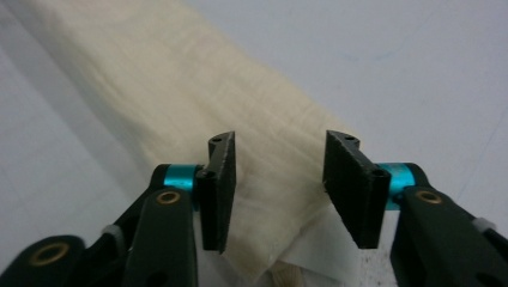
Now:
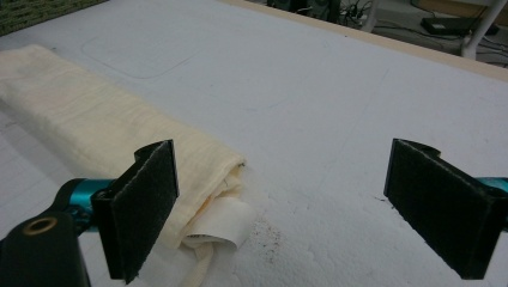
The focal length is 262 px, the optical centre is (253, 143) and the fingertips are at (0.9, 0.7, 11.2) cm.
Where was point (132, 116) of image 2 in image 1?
[187, 43]
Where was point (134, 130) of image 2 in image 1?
[192, 69]
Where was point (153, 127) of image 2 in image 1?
[220, 67]
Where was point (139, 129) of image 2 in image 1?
[199, 68]
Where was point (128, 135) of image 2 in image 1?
[183, 75]
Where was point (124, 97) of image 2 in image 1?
[174, 8]
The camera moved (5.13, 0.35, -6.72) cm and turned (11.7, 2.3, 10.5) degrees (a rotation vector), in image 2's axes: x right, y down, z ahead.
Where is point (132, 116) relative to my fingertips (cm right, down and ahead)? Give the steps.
Same point in image 1: (187, 43)
Lens distortion: small
Corrected for the turn = (187, 43) rotated by (-11.7, -2.3, -10.5) degrees = (168, 113)
Shift in x = 168 − 132 = 36 px
Pixels from centre = 168 − 253 = -85 px
Depth = (focal length × move right − pixels from centre × move ahead) ÷ shift = (262 × 5.13 − (-85) × (-6.72)) ÷ 36 = (1344.06 − 571.2) ÷ 36 = 772.86 ÷ 36 = 21.5 cm
Right of the camera = (x − centre x) × depth ÷ focal length = (132 − 253) × 21.5 ÷ 262 = -9.9 cm
Down from the camera = (y − centre y) × depth ÷ focal length = (116 − 143) × 21.5 ÷ 262 = -2.2 cm
Offset = (right, down, depth) − fingertips = (-9.9, -2.2, 21.5) − (0.9, 0.7, 11.2) = (-10.8, -2.9, 10.3) cm
Between the fingers? no
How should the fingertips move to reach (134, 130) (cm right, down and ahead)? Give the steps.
Same point in image 1: (192, 69)
Lens distortion: small
Corrected for the turn = (192, 69) rotated by (-11.7, -2.3, -10.5) degrees = (175, 136)
Shift in x = 175 − 134 = 41 px
Pixels from centre = 175 − 253 = -78 px
Depth = (focal length × move right − pixels from centre × move ahead) ÷ shift = (262 × 5.13 − (-78) × (-6.72)) ÷ 41 = (1344.06 − 524.16) ÷ 41 = 819.9 ÷ 41 = 20.0 cm
Right of the camera = (x − centre x) × depth ÷ focal length = (134 − 253) × 20.0 ÷ 262 = -9.1 cm
Down from the camera = (y − centre y) × depth ÷ focal length = (130 − 143) × 20.0 ÷ 262 = -1.0 cm
Offset = (right, down, depth) − fingertips = (-9.1, -1.0, 20.0) − (0.9, 0.7, 11.2) = (-10.0, -1.7, 8.8) cm
Between the fingers? no
